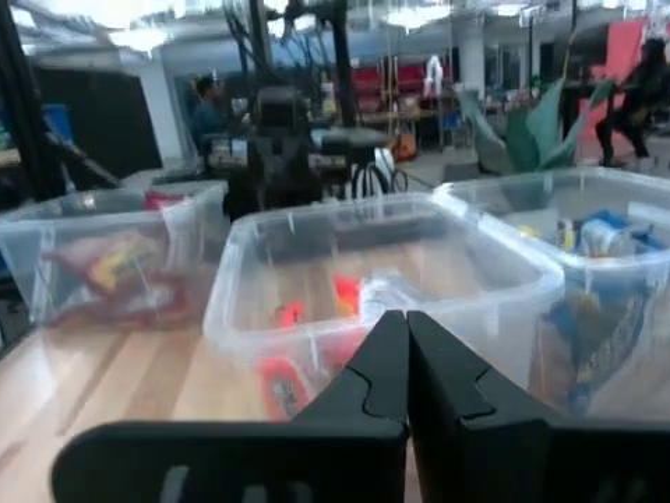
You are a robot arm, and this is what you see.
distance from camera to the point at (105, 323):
57.4cm
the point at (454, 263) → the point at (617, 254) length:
13.4cm
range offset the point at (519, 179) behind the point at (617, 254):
10.8cm
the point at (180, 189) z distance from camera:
66.9cm
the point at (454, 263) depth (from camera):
39.1cm
